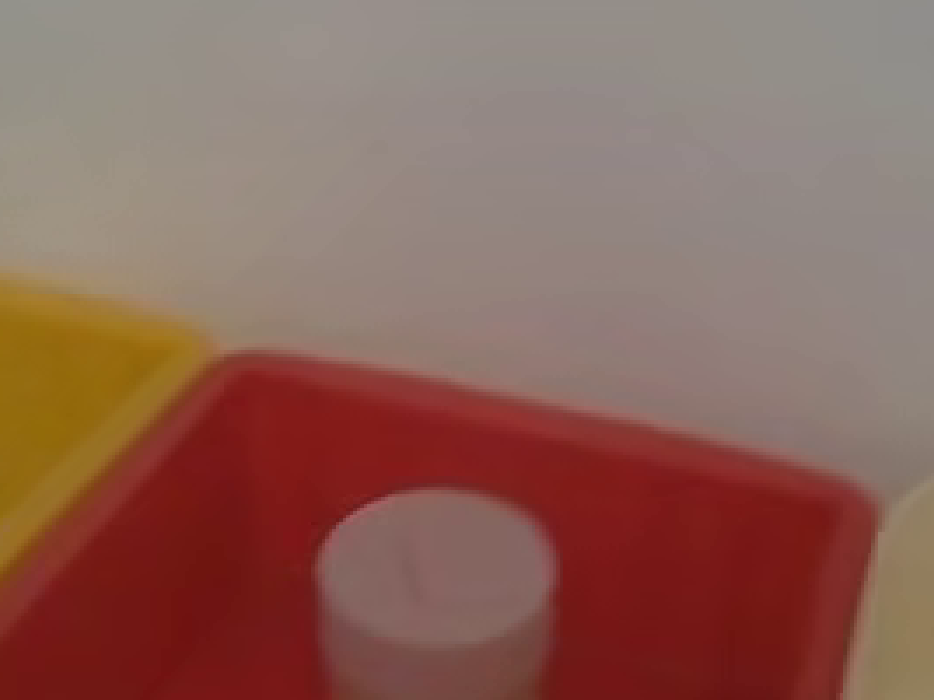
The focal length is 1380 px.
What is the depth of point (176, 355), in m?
0.415
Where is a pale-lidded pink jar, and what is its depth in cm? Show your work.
Location: (435, 579)
Edges: (330, 682), (540, 682)
Span in pixels = 540 - 330 = 210 px
True span ~ 4.7 cm
Distance = focal length * true span / span in pixels = 1380 * 4.7 / 210 = 30.9 cm
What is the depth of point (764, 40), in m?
0.355
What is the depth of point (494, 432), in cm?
38.3
